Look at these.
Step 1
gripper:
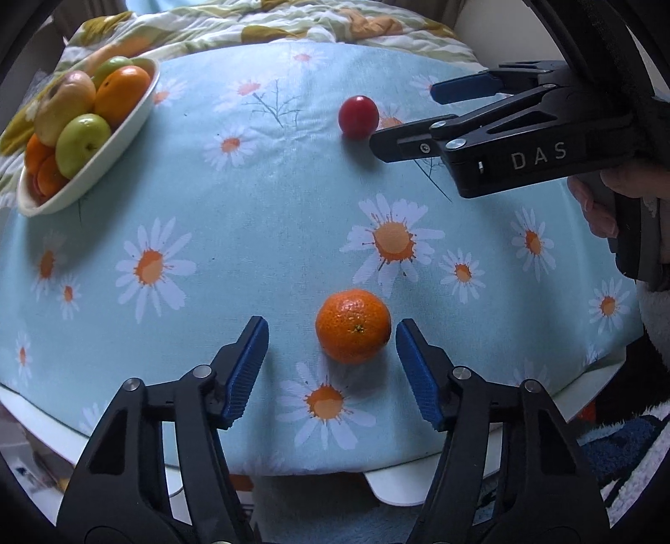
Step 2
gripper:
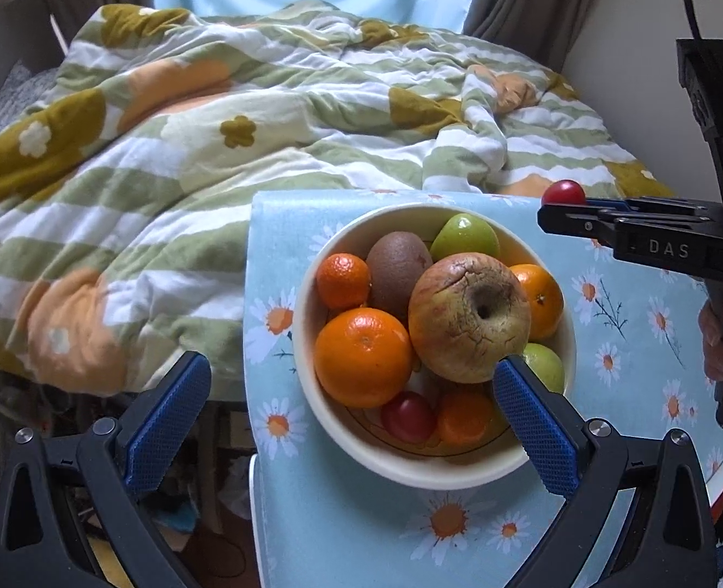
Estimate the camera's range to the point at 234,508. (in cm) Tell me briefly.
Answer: 58.6cm from the camera.
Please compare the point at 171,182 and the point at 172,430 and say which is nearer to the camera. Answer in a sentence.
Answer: The closer one is the point at 172,430.
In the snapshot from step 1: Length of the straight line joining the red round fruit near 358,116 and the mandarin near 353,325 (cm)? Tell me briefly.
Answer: Best guess: 13.3cm.
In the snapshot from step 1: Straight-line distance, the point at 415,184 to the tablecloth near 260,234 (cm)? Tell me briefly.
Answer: About 11.0cm, straight-line.
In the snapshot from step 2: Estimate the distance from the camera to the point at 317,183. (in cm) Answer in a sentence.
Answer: I'd say 46.8cm.
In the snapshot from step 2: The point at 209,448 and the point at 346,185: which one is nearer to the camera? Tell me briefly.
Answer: Going with the point at 346,185.
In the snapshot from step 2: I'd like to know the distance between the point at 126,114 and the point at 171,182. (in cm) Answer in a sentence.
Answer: I'd say 20.8cm.
